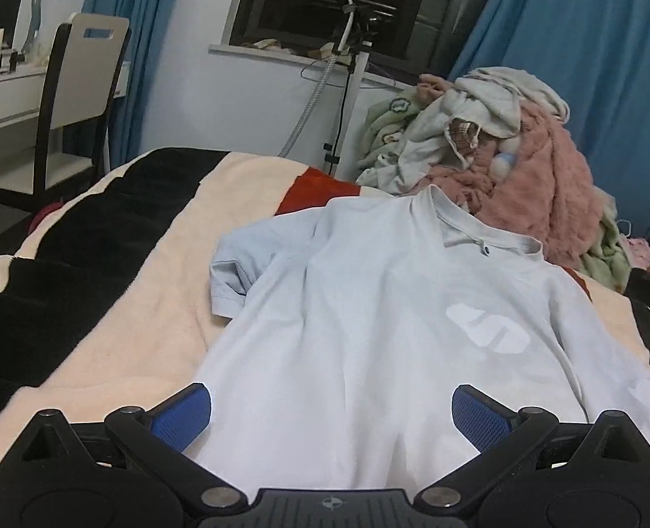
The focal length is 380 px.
Relative to the camera, point (424, 474) sits at a depth of 7 inches.
The photo places point (115, 326) at a depth of 9 inches.
Of the two, point (452, 21) and point (567, 331), the one nearest the camera is point (567, 331).
The camera sees point (90, 344) at a depth of 8 inches.
The depth of point (137, 41) is 51 inches.
The photo places point (314, 399) at a depth of 8 inches.
The straight-line distance between point (115, 326) and point (90, 344) is 1 inch.
